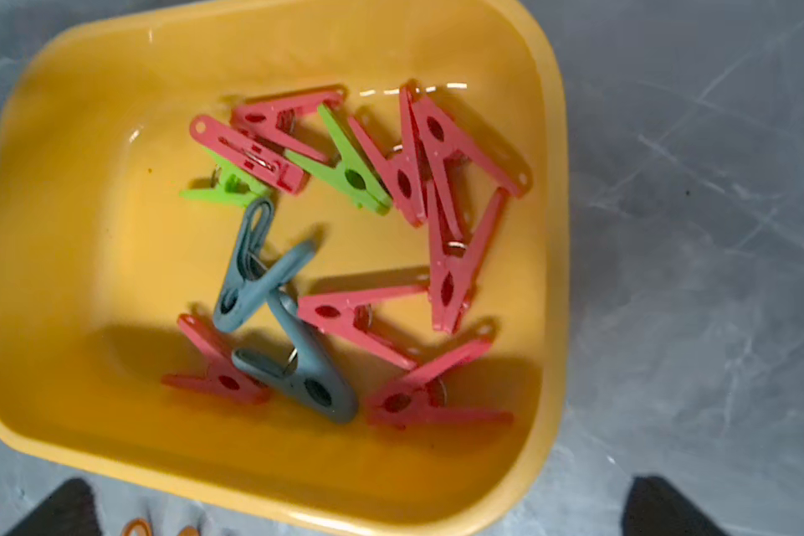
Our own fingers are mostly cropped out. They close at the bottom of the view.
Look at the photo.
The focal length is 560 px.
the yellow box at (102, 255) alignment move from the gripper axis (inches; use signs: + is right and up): [-5.0, -2.8]
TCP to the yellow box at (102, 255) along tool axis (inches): 7.1
